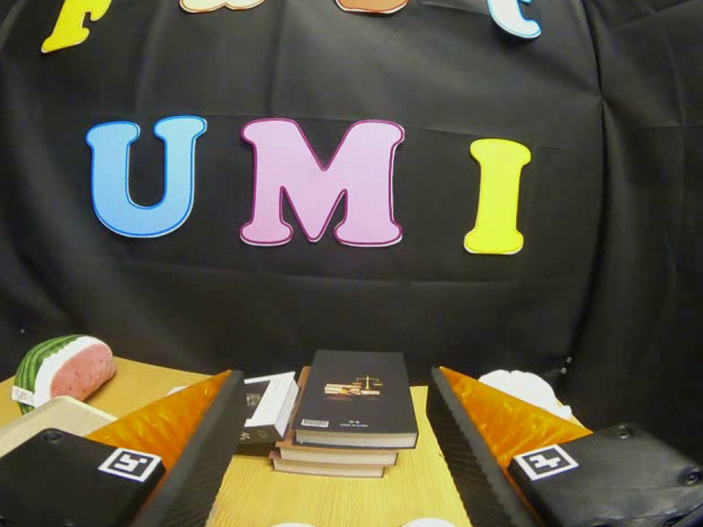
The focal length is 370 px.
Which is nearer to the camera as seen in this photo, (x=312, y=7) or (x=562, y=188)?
(x=312, y=7)

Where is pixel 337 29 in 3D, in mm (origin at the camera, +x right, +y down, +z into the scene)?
(-32, -640, 720)

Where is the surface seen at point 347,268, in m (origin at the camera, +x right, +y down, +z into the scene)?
(-0.009, 0.014, 0.839)

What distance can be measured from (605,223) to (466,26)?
2.467 ft

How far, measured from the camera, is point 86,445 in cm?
6.8

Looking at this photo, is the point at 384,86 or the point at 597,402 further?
the point at 597,402

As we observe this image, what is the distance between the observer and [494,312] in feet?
2.976

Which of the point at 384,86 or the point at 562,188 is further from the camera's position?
the point at 562,188

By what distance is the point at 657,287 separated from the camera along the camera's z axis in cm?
73.7

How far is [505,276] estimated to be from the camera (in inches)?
35.12

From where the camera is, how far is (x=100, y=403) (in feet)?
1.839

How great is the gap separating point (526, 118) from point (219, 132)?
2.532ft

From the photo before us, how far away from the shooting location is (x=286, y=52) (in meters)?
0.721

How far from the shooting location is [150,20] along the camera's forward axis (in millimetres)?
649

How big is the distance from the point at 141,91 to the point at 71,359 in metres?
0.707

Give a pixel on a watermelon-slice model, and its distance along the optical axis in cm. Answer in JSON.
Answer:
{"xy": [63, 372], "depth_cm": 48.6}

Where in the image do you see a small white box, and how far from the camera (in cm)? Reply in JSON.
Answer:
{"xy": [270, 407], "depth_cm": 48.4}

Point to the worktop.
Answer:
(346,509)

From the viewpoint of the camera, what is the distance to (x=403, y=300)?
86.8cm

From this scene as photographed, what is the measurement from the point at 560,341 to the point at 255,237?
3.026 ft
